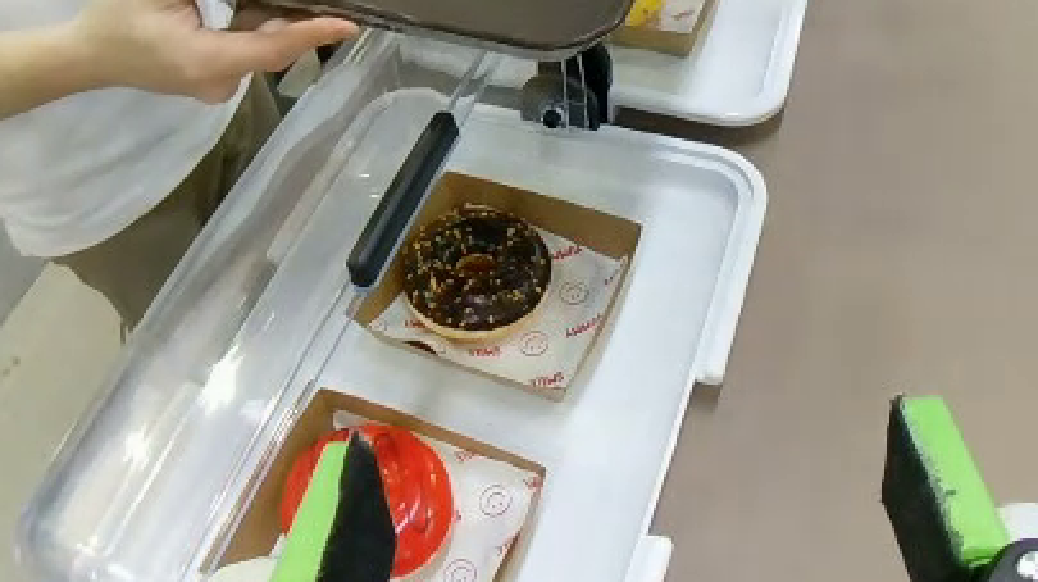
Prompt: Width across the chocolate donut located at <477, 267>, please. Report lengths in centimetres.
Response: 9.1 cm

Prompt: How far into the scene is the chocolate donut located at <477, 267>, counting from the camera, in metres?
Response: 0.564 m

